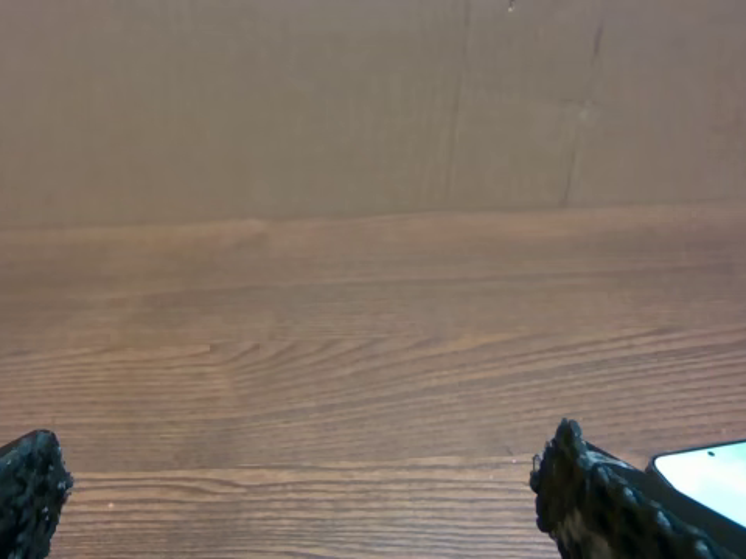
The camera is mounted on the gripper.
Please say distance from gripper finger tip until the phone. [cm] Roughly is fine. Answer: Around 30 centimeters.
